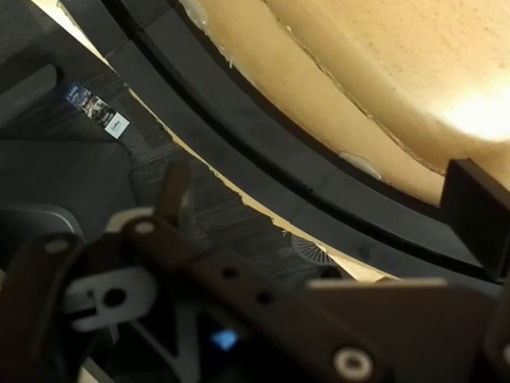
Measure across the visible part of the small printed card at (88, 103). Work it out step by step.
Actual size: about 22.4 cm
Opposite edges: (68, 87), (123, 131)
Size in the image = sqrt((123 - 68)^2 + (131 - 87)^2) = 70 px
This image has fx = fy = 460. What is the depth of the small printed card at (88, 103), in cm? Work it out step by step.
Depth = focal length * actual size / size in the image = 460 * 22.4 / 70 = 147.2 cm
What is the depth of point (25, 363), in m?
0.073
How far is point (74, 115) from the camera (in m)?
1.545
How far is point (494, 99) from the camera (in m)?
0.355
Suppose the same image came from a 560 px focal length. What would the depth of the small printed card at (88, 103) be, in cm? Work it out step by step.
Depth = focal length * actual size / size in the image = 560 * 22.4 / 70 = 179.2 cm
